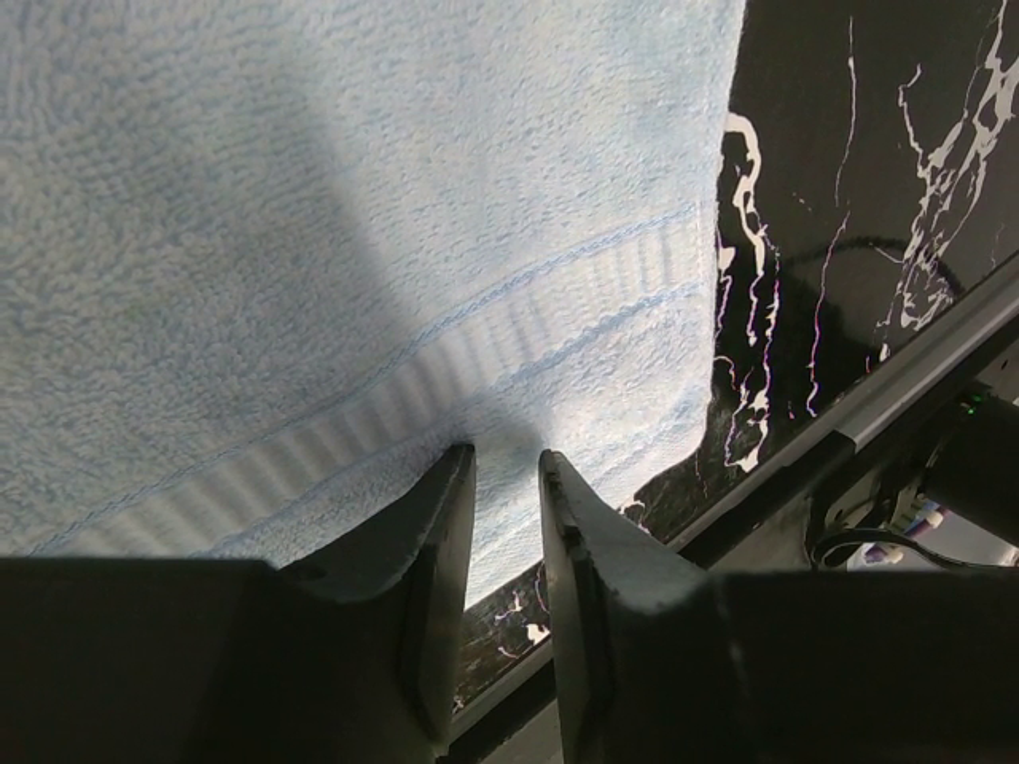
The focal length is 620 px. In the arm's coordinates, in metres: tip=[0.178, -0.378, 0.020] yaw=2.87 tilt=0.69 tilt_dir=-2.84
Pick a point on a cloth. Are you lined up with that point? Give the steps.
Cloth: pixel (324, 242)
Where the gripper would land if lowered vertically: (486, 452)
Error right in the image: about -0.033 m
Error up in the image: about 0.058 m
Image right, in the arm's axes = (cos(yaw), sin(yaw)) = (cos(2.87), sin(2.87)) = (-0.963, 0.268)
Image up, in the arm's axes = (-sin(yaw), cos(yaw)) = (-0.268, -0.963)
Move = error right * image right + error up * image up = -0.033 * (-0.963, 0.268) + 0.058 * (-0.268, -0.963) = (0.016, -0.065) m
Target = tip + move = (0.178, -0.378) + (0.016, -0.065) = (0.194, -0.443) m
Distance to move = sqrt(0.016^2 + (-0.065)^2) = 0.067 m
Lined up (within 0.02 m)? 0.067 >= 0.02, so no
